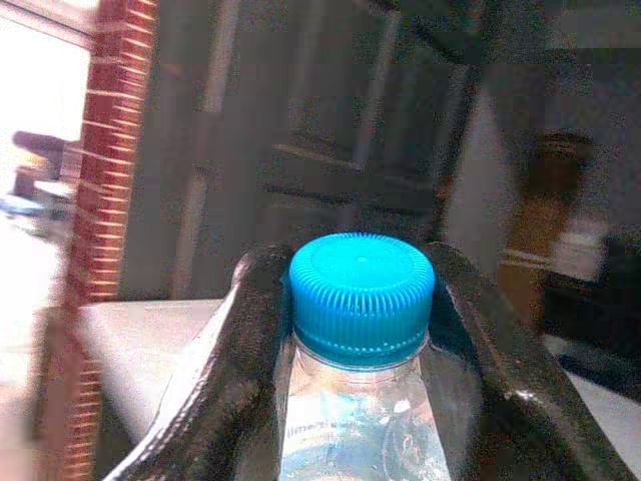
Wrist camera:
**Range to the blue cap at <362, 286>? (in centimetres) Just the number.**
7.4

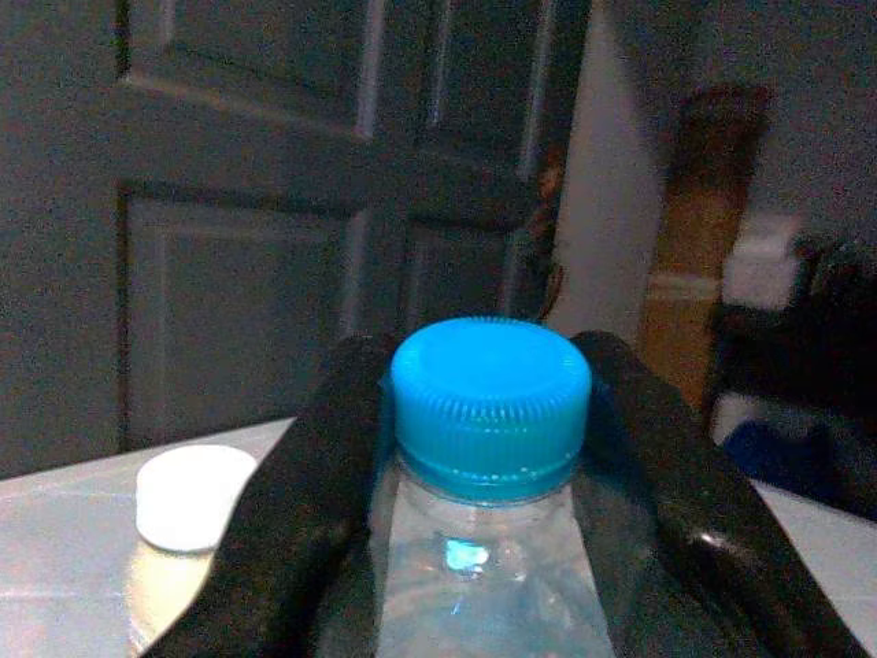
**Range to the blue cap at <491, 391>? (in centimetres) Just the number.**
7.3

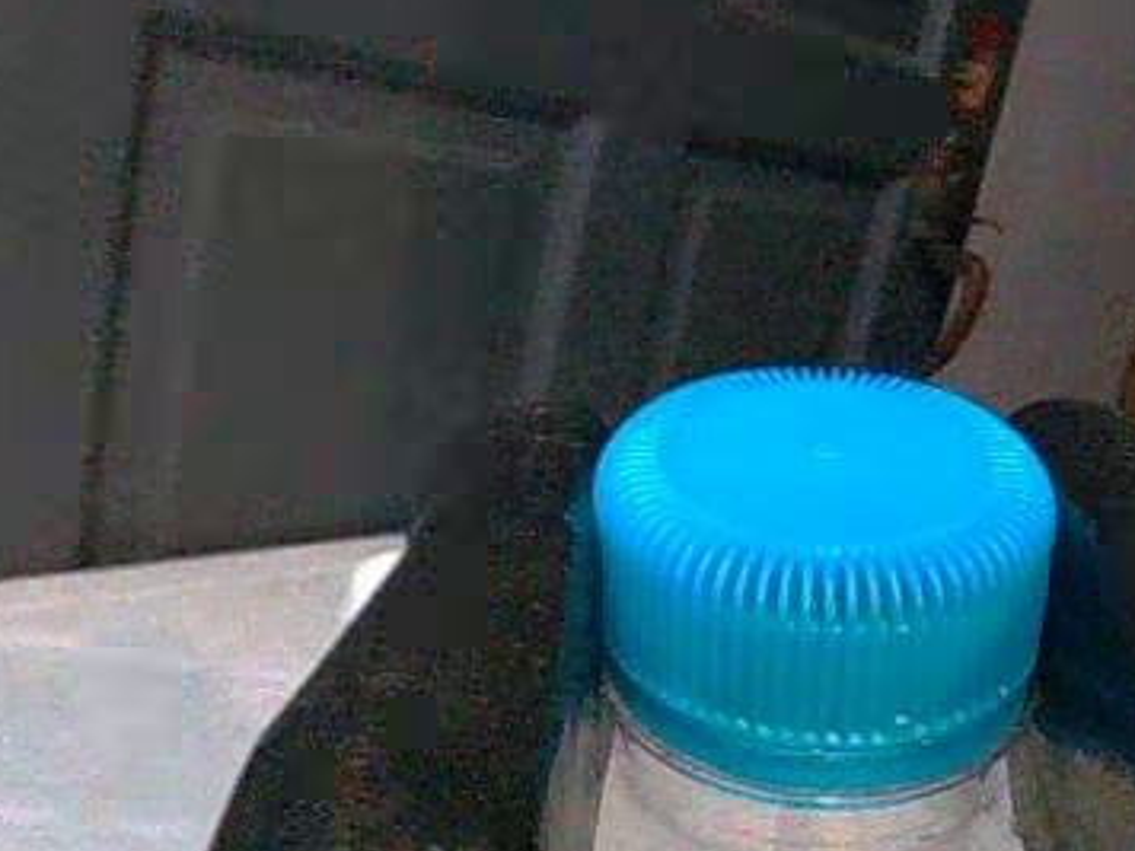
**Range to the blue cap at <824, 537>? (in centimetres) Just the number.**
7.3

